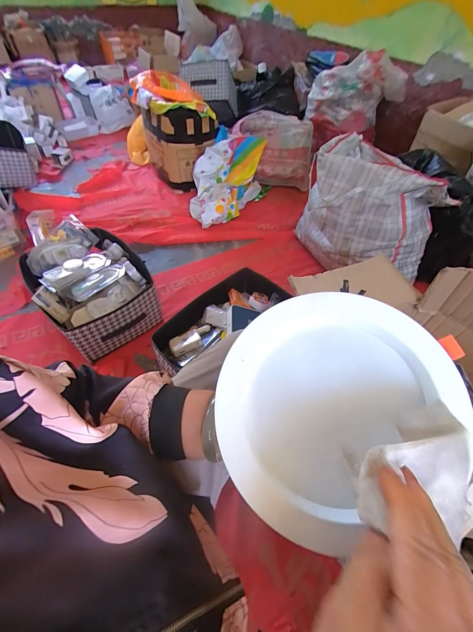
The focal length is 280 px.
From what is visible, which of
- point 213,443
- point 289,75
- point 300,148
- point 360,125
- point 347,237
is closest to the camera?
point 213,443

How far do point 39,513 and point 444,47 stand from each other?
8.286ft

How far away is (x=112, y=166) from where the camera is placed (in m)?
1.798

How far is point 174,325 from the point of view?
2.779 ft

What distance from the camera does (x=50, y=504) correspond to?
17.4cm

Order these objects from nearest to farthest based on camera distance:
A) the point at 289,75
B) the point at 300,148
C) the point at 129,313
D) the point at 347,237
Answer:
the point at 129,313
the point at 347,237
the point at 300,148
the point at 289,75

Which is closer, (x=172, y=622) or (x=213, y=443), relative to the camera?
(x=172, y=622)

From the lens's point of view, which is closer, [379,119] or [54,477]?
[54,477]

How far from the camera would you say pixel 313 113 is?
1729 millimetres

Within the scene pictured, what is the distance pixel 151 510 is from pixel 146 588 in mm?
44

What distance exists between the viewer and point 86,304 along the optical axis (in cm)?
89.8

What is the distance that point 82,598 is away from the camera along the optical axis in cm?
16.8

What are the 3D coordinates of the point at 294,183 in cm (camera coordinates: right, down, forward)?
(33.2, -75.0, 162.0)

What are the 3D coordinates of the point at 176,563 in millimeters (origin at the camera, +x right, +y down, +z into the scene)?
(-45, 186, 215)

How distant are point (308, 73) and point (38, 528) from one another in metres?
2.500

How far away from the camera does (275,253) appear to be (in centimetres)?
139.0

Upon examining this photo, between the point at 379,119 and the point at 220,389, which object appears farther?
the point at 379,119

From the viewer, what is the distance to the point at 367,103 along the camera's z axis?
1606mm

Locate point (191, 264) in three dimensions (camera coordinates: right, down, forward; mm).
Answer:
(-199, -226, 1264)

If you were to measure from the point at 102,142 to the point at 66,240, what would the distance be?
1.628 meters

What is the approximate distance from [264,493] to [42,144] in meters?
2.741

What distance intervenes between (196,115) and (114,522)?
1609 millimetres

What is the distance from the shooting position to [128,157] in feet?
6.505
